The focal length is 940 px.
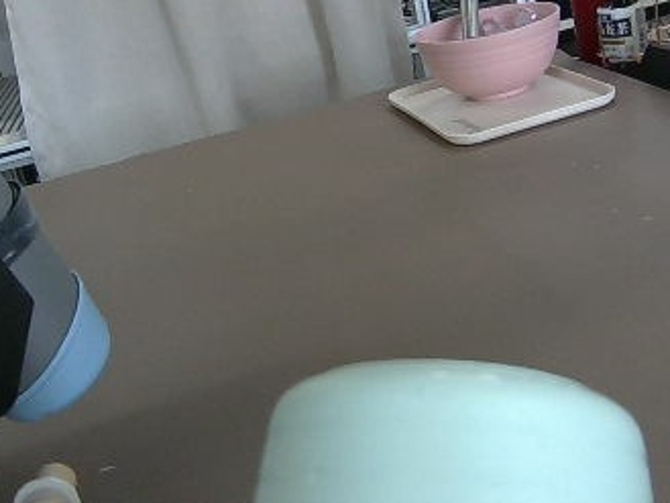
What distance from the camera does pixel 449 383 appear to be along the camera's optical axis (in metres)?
0.132

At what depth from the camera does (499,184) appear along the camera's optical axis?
951 mm

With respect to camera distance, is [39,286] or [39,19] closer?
[39,286]

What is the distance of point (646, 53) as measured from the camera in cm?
114.9

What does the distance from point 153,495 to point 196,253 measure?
0.399 meters

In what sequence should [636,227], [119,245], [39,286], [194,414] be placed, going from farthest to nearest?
1. [119,245]
2. [636,227]
3. [194,414]
4. [39,286]

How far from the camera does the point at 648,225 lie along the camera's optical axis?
0.789 meters

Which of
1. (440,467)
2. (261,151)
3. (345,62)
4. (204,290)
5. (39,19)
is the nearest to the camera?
(440,467)

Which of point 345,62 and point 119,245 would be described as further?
point 345,62

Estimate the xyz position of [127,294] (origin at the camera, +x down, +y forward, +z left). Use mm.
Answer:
(40, 911, 198)

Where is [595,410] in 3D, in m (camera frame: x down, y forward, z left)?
(0.021, 0.130, -0.035)

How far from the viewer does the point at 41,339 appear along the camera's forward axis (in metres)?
0.479

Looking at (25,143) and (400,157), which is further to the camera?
(25,143)

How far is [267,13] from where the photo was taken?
6.367 feet

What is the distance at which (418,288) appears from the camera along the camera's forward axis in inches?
30.77

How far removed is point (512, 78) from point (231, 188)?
0.381m

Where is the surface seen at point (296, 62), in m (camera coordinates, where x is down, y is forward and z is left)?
(-0.404, 1.981, 0.083)

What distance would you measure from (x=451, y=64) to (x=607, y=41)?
0.242 m

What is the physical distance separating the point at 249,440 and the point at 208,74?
141.6 cm

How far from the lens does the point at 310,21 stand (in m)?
1.969

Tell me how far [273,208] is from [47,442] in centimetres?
41.9

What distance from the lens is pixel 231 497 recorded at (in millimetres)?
583

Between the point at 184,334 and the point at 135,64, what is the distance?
1.232 meters
